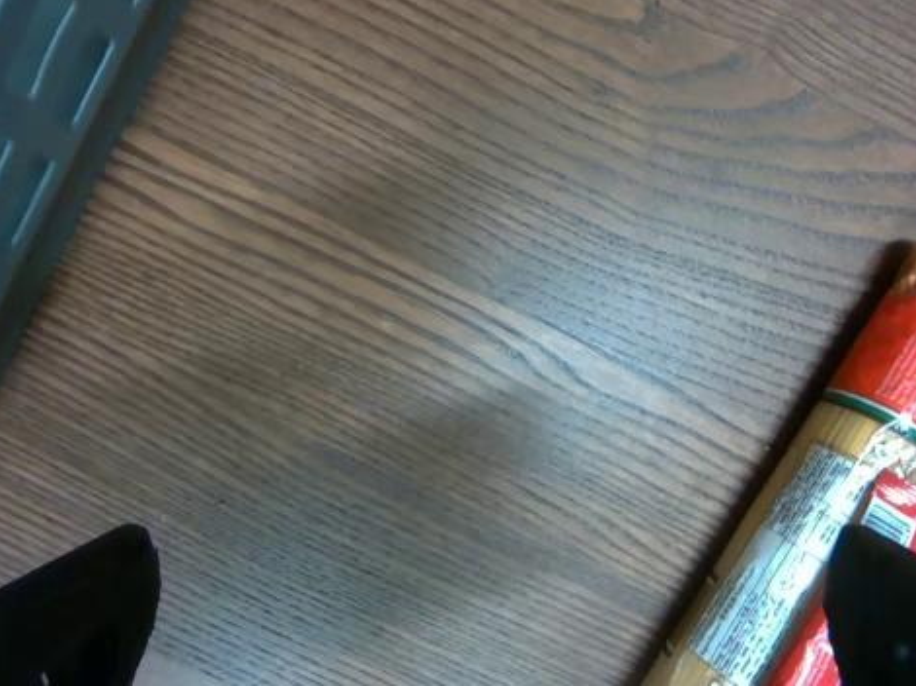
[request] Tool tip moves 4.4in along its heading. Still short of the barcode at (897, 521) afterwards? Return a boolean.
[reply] false
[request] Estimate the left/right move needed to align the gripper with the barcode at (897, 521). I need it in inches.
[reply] right: 5.1
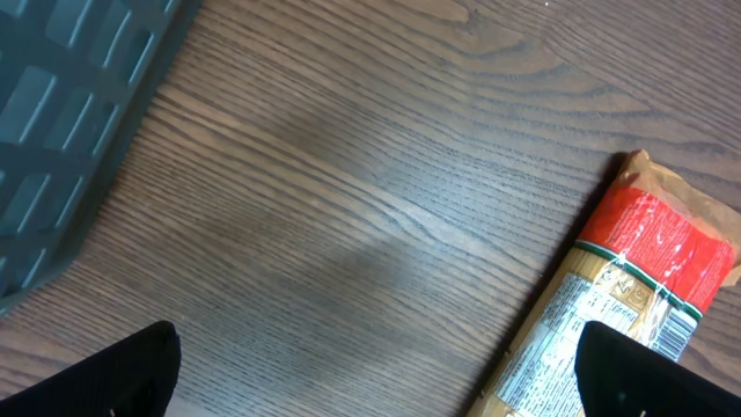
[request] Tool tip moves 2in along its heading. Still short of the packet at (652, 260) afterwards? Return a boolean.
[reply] true
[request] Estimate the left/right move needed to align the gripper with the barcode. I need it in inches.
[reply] right: 6.7
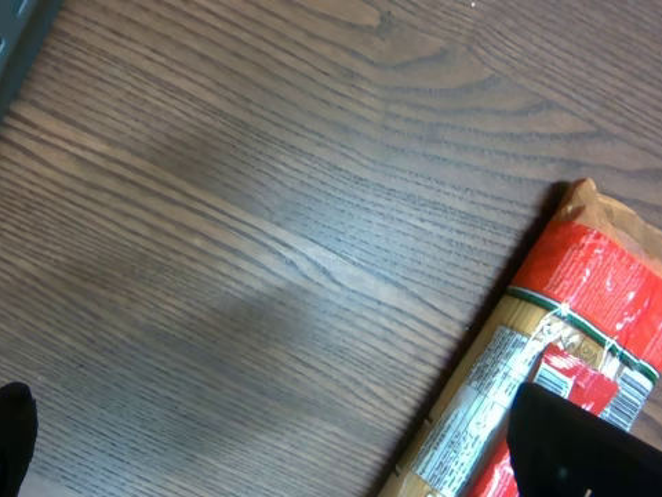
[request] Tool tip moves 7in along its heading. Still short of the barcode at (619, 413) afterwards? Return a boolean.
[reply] false
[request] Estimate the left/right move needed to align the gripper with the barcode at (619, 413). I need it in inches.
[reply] right: 6.5
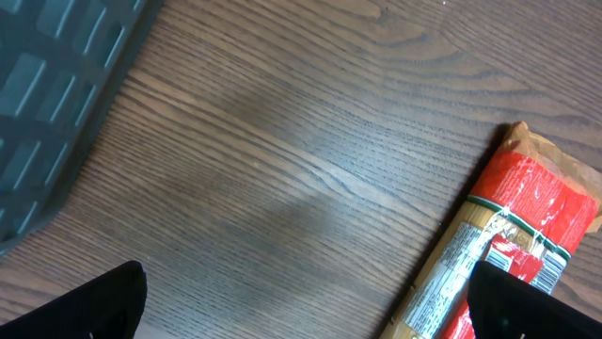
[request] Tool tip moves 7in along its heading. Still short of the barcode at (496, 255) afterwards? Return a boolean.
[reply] false
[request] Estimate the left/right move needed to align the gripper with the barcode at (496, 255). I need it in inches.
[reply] right: 5.1
